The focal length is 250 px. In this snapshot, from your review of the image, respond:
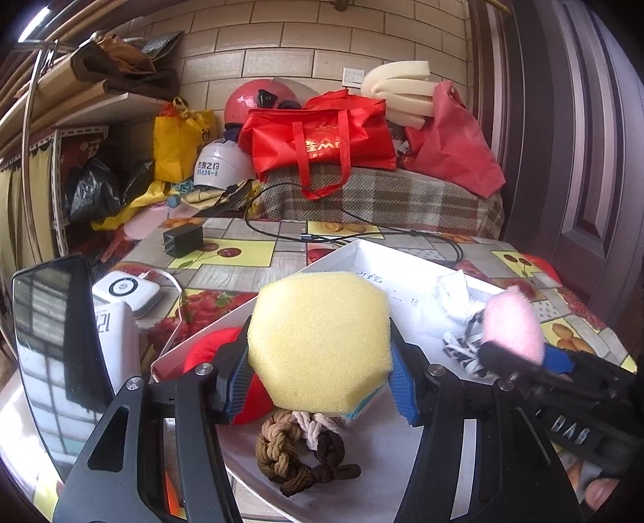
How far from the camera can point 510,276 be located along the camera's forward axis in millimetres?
374

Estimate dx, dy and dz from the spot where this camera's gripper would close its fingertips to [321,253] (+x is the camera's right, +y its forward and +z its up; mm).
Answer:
(4, 273, 51)

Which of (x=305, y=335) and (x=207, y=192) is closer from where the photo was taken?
(x=305, y=335)

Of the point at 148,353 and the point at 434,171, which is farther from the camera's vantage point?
the point at 434,171

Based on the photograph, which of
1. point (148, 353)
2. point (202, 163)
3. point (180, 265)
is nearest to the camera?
point (148, 353)

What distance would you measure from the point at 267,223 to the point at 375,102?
0.429 m

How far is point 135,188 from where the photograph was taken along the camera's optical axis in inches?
23.88

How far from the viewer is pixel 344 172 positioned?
54.0 centimetres

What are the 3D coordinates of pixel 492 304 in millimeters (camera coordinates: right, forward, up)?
(123, 143, -29)

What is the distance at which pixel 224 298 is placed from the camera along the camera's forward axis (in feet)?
0.891

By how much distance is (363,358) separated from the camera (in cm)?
8.7

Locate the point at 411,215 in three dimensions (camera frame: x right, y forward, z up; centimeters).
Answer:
(25.5, 63.9, 13.3)

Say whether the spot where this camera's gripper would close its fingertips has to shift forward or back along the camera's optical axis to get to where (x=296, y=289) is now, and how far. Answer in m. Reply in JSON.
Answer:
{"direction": "back", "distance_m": 0.027}

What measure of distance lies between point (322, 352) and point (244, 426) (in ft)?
0.341

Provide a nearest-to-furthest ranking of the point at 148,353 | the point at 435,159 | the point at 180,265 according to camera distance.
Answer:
1. the point at 148,353
2. the point at 180,265
3. the point at 435,159

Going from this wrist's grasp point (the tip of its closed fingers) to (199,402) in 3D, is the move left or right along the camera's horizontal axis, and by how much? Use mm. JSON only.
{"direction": "left", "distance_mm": 34}

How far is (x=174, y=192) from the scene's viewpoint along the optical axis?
0.656 m

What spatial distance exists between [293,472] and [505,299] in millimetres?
174

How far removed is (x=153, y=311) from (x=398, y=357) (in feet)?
0.853

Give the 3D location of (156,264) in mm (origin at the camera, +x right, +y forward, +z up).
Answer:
(-248, 321, -1)

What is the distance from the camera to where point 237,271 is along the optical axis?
33.1cm

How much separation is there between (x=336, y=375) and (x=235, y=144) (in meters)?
0.740

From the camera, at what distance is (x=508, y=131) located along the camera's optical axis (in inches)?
22.05

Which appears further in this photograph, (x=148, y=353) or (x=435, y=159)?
(x=435, y=159)

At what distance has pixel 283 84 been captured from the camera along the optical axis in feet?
2.085

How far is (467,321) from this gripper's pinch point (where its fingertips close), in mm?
135

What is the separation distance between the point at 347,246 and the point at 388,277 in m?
0.070
